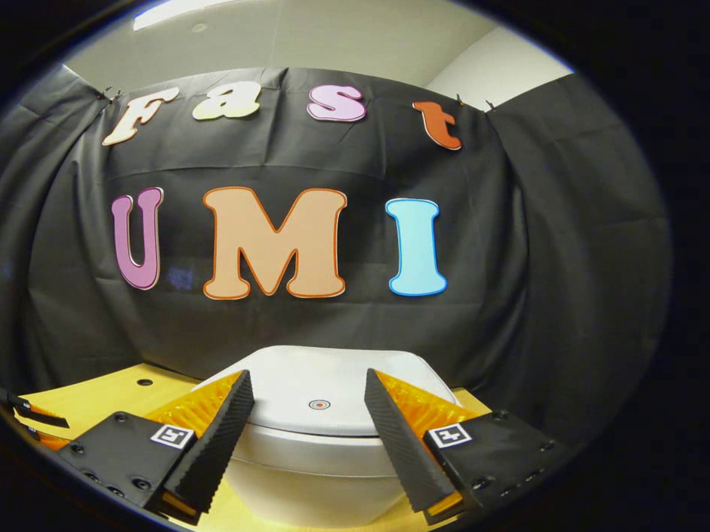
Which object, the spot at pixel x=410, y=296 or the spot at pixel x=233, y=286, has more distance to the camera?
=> spot at pixel x=410, y=296
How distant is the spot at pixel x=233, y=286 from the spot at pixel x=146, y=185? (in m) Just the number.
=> 0.428
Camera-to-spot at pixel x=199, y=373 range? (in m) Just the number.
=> 0.547
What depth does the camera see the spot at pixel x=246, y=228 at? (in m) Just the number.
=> 0.513
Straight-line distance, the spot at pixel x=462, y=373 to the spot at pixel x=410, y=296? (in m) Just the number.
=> 0.352
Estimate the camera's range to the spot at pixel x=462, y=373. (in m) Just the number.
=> 0.646
